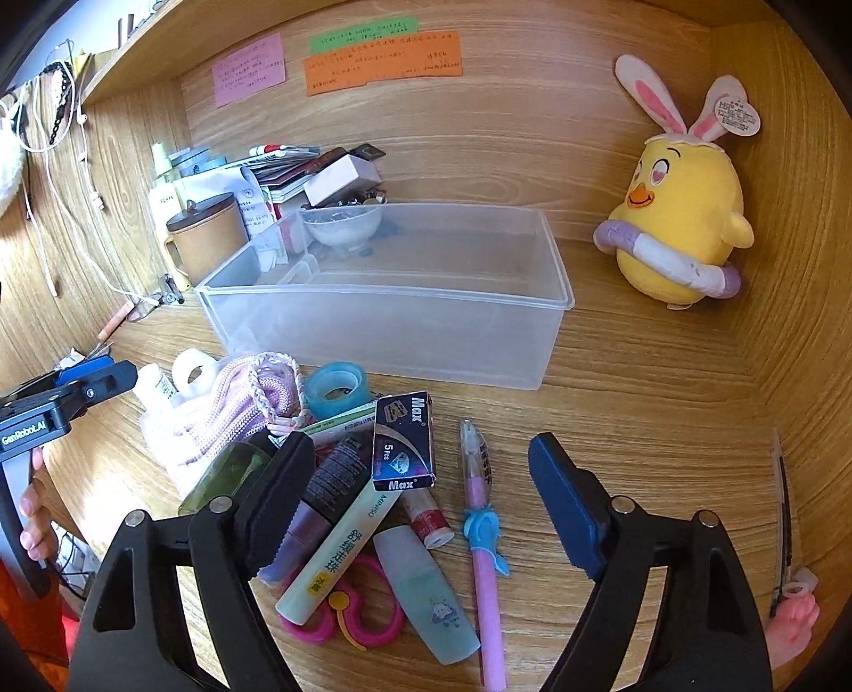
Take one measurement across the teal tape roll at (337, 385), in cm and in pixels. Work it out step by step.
Real span ~ 3.9 cm
Edges: (305, 400), (366, 376)
Span in pixels = sqrt((366 - 305)**2 + (400 - 376)**2) = 66 px
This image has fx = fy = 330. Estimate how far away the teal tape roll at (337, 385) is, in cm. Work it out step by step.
Depth = focal length * real span / span in pixels = 330 * 3.9 / 66 = 19.5 cm
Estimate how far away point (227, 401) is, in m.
0.197
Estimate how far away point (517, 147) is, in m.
0.322
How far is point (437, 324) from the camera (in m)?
0.187
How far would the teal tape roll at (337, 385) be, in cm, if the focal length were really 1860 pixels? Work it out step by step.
Depth = focal length * real span / span in pixels = 1860 * 3.9 / 66 = 109.9 cm
